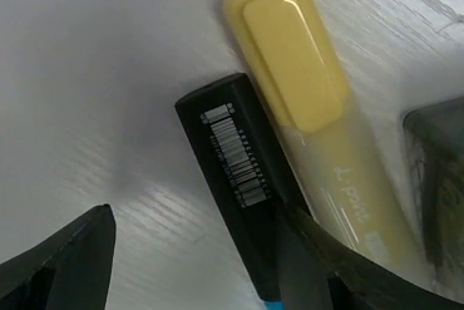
What's the spacing between the jaw tips and the dark grey tray @ (459, 183) in millimetres? Leave out the unit. Answer: 73
Measure the sideways offset of the yellow marker @ (315, 96) from the jaws. (in millimetres) Leave out the unit. Use signs: + is right. Answer: 34
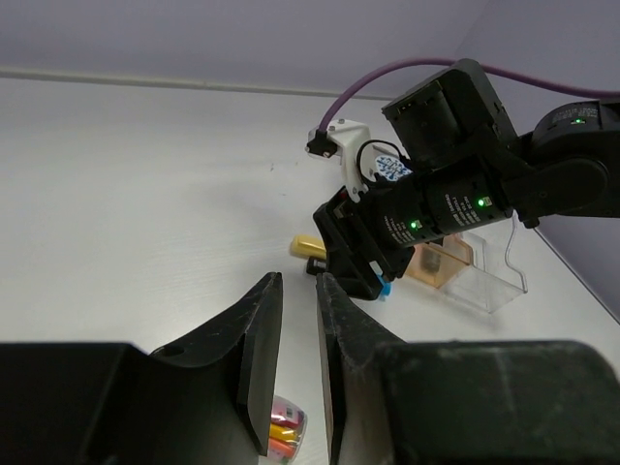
What's the spacing between the jaw tips and the tan tray @ (444, 263) in millimetres? Leave out the unit. Answer: 362
Measure the sideways offset of the tube @ (281, 433) from the jaws. (in millimetres) Leave out the unit. Use signs: + is right. Answer: -18
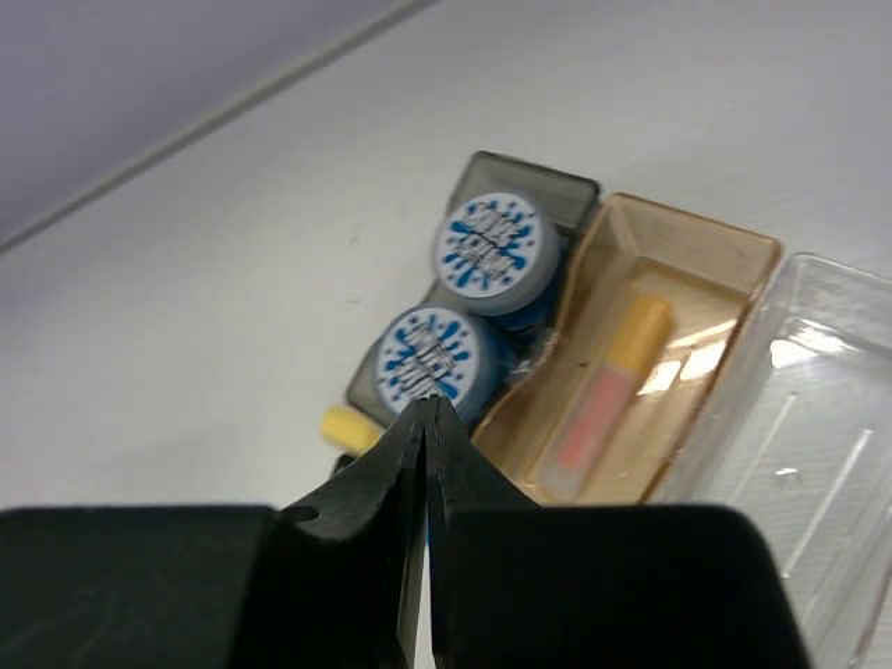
What's the spacing between the jaw tips and the tan tray @ (697, 237) in millimetres? Leave out the unit. Answer: 172
Measure the sideways offset of the dark grey tray @ (565, 188) from the jaws. (in millimetres) Leave out the unit. Count right as positive. Answer: 63
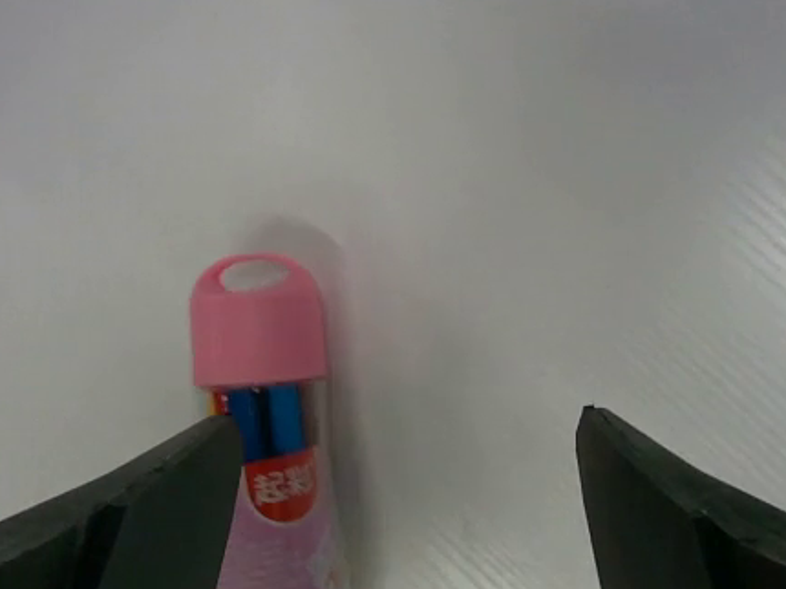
What's the spacing between the jaw tips and the tube @ (267, 491) in millimetres? Leave out the unit. Answer: 81
